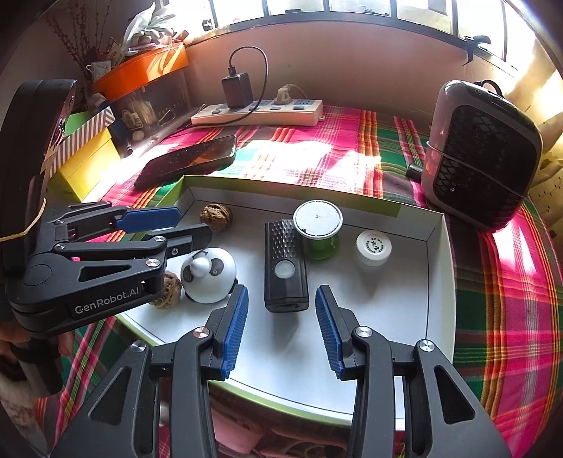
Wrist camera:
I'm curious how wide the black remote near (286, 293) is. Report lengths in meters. I'd put it at 0.026m.
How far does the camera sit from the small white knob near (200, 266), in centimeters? Its depth is about 14.3cm.
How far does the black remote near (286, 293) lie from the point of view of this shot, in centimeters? The depth is 12.5cm.
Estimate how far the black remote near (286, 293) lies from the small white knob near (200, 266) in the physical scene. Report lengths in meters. Around 0.063m.
